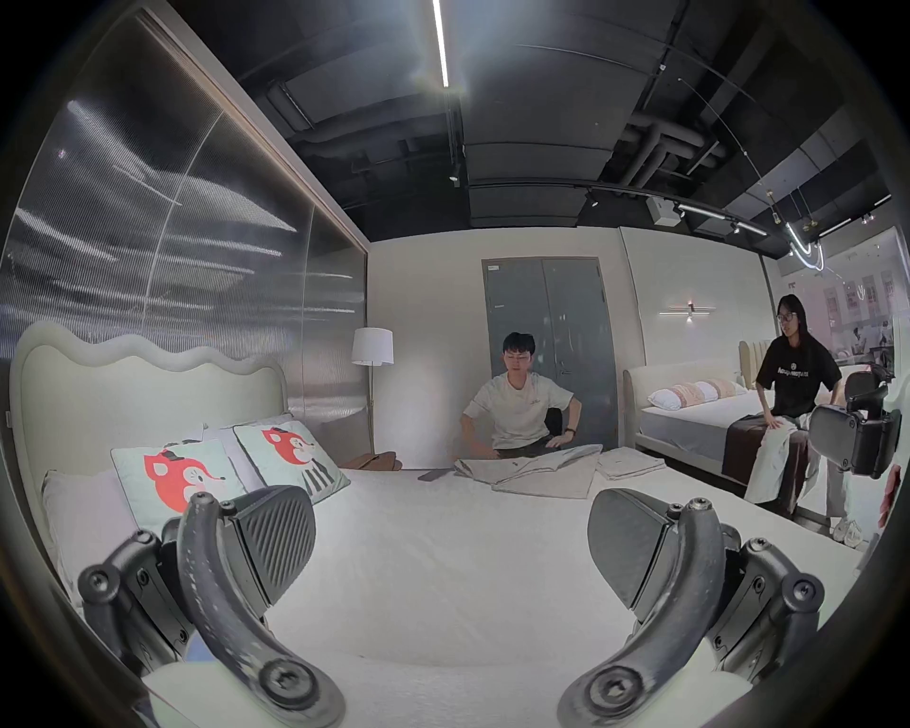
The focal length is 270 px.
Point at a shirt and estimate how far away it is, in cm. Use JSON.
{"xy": [516, 410], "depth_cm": 158.4}
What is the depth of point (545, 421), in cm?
161.1
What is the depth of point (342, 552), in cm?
56.8
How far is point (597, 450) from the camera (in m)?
1.208
